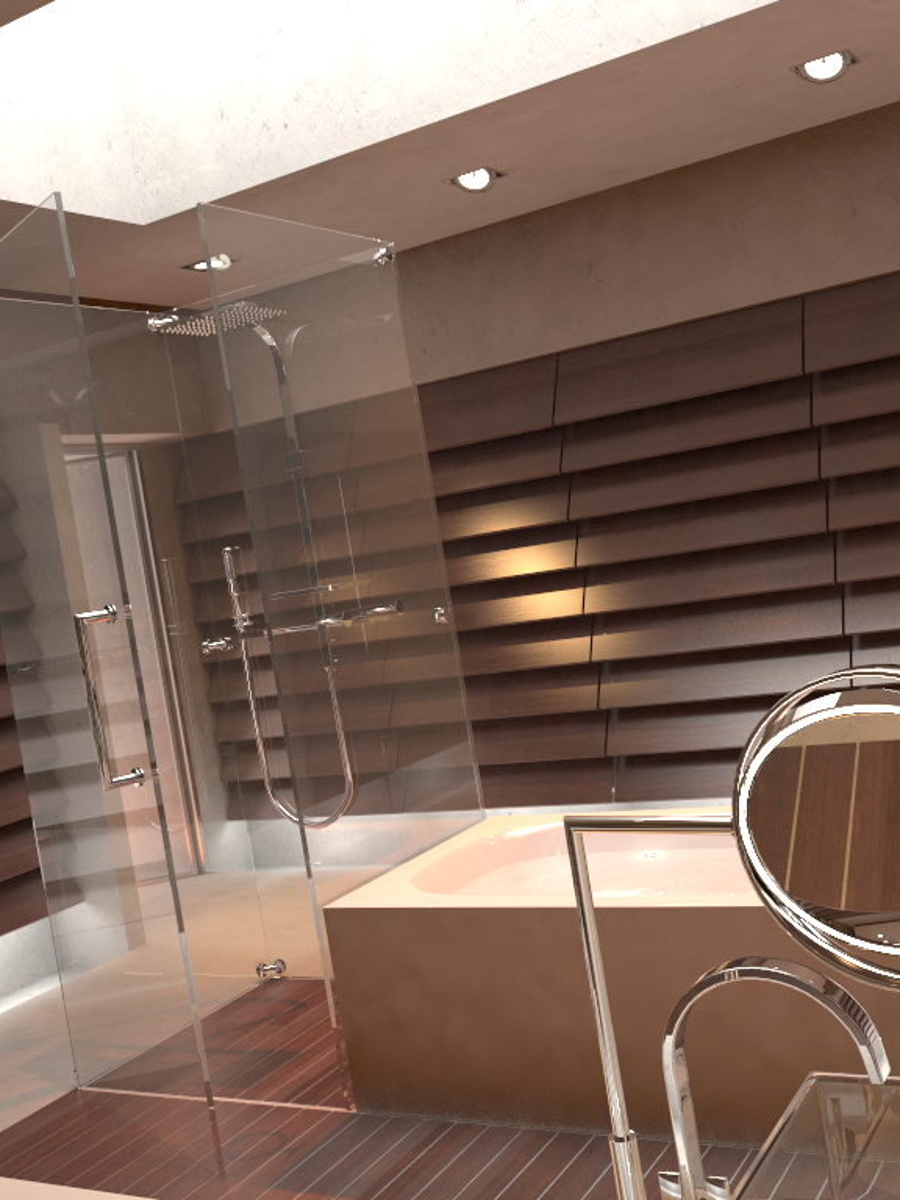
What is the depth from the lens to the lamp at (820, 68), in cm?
399.7
